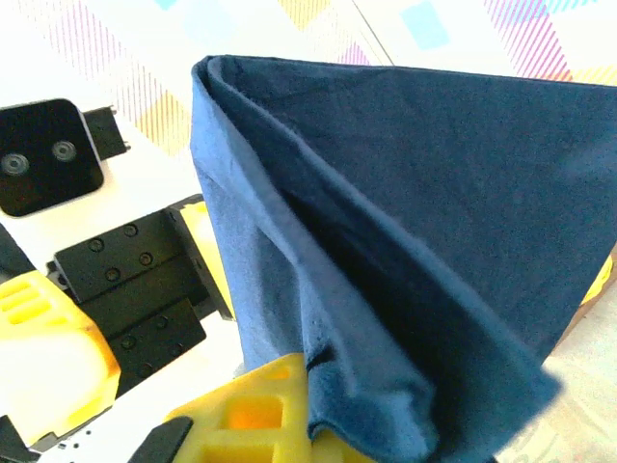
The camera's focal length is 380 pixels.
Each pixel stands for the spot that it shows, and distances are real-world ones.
pixel (88, 225) / pixel (608, 308) distance: 76.5 cm
estimated depth of pixel (73, 195): 16.0 cm
nearer item, pixel (608, 308) vs pixel (154, 289): Pixel (154, 289)
which farther pixel (88, 225) or pixel (31, 190): Pixel (88, 225)
range to pixel (216, 273): 17.4 cm
pixel (31, 337) depth estimate: 9.6 cm
